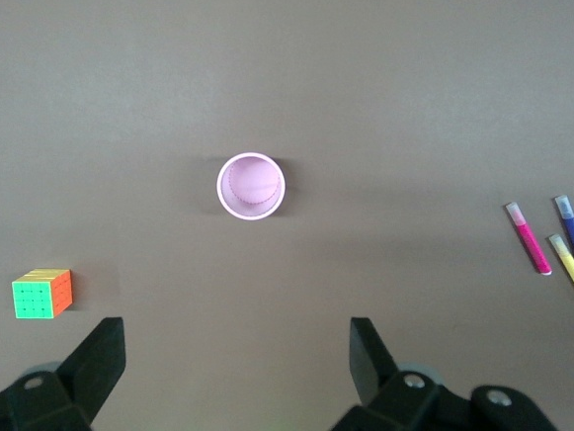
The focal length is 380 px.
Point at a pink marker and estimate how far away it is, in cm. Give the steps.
Pixel: (523, 227)
Edges: (510, 202), (547, 274)
Apparent size = √((547 - 510)² + (274 - 202)²) = 81 px
Actual size ≈ 13.1 cm
Distance from the camera = focal length · actual size / apparent size = 380 · 13.1 / 81 = 61.5 cm
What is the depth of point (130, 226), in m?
0.621
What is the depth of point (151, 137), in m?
0.598
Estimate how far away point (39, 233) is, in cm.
62.7
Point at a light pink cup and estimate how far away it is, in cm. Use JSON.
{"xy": [251, 181], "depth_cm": 60.0}
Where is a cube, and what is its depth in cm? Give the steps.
Pixel: (42, 293)
Edges: (41, 269), (41, 317)
Apparent size = 317 - 269 = 48 px
Actual size ≈ 7.7 cm
Distance from the camera = focal length · actual size / apparent size = 380 · 7.7 / 48 = 61.0 cm
